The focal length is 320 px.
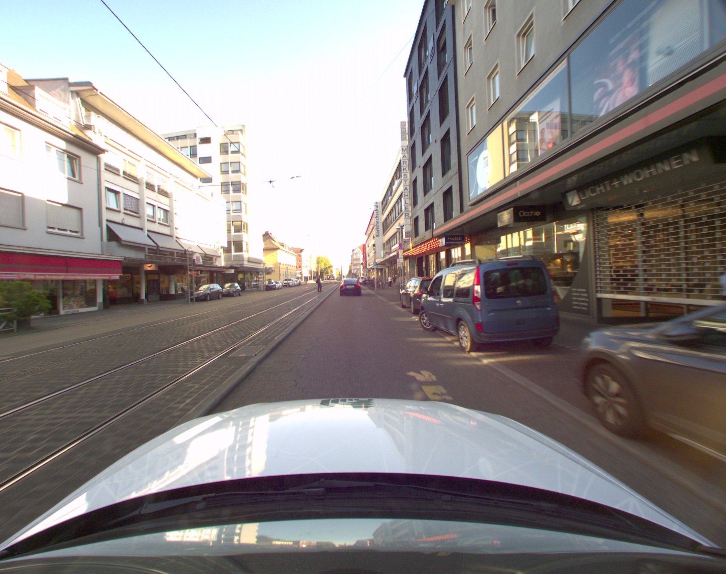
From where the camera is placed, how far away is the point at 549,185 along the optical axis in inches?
320

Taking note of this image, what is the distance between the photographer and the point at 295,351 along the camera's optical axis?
6820 millimetres

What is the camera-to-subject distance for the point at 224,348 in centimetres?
699

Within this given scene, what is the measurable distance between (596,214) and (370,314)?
8.06 metres

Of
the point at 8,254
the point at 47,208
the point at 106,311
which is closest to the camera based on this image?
the point at 8,254

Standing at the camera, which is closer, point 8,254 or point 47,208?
point 8,254

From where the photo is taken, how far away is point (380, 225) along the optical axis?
56847mm

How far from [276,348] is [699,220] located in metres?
8.43

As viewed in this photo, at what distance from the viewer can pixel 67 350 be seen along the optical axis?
7.05 meters

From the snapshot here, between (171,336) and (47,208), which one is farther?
(47,208)

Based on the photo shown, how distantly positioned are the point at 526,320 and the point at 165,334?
9.20m

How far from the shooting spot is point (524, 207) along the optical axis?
10042mm

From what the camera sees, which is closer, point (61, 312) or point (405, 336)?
point (405, 336)

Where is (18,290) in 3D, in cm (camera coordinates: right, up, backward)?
(-1334, -12, -1169)

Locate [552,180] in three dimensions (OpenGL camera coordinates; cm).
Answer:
(432, 242, -768)

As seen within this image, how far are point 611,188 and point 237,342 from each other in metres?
9.11

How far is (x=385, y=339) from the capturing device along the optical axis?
7.89 meters

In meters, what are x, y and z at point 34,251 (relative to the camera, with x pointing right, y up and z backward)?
(-15.64, 1.65, -14.37)

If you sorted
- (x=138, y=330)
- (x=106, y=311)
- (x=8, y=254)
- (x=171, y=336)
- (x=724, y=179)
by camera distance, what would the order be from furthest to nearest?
(x=106, y=311) > (x=8, y=254) > (x=138, y=330) > (x=171, y=336) > (x=724, y=179)

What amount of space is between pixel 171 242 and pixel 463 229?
2592 cm

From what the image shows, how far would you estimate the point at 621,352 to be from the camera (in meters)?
3.11

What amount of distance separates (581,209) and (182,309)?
2086 cm

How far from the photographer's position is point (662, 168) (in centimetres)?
619
